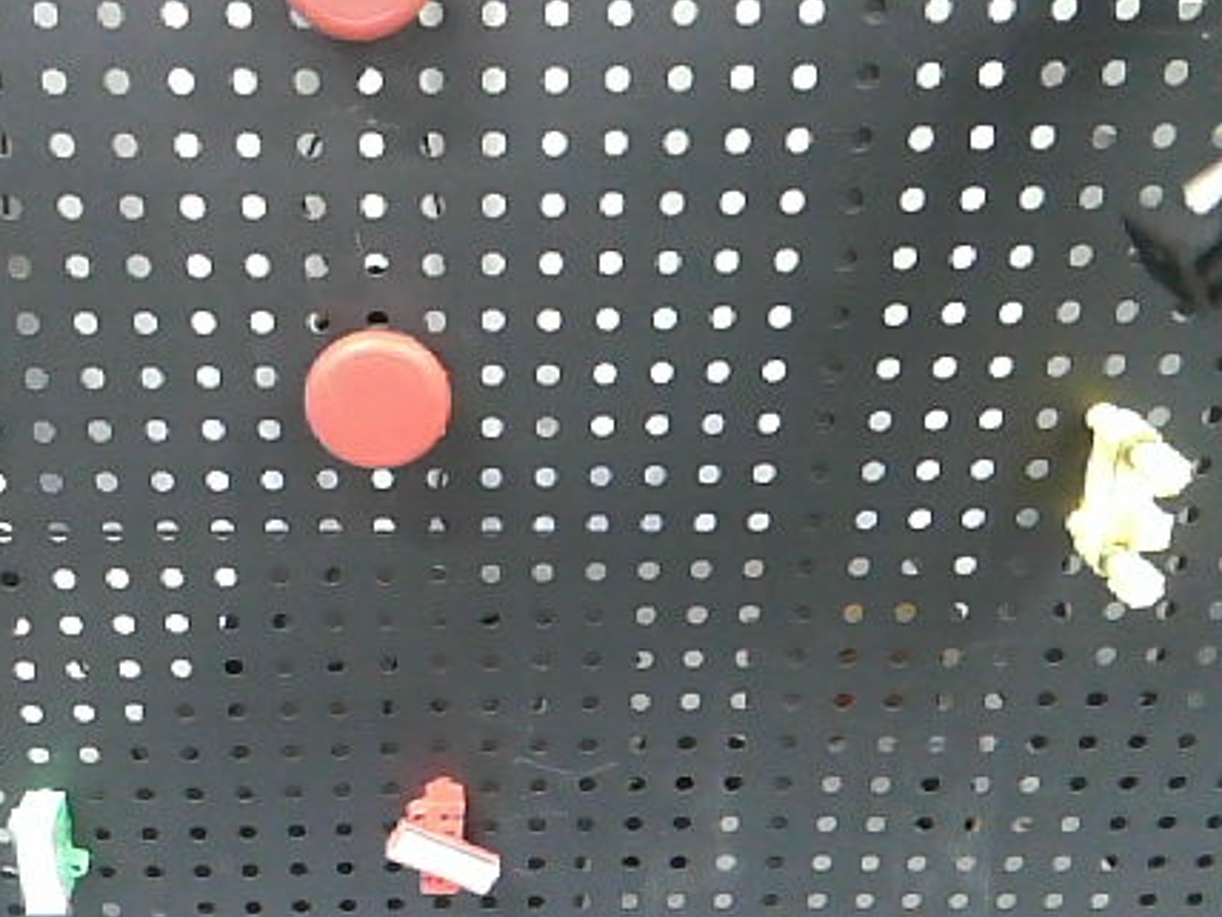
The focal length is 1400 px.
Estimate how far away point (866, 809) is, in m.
0.461
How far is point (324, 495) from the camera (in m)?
0.408
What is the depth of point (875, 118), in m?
0.364
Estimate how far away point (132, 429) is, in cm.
39.5
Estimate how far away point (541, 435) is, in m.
0.400
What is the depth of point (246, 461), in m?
0.402
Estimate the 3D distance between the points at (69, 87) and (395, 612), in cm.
17.2
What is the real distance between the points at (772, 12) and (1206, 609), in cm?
22.8
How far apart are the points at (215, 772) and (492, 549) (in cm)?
11.7
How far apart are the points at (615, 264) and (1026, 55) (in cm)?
11.6
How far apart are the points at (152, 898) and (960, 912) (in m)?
0.274
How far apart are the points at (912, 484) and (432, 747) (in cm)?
16.7
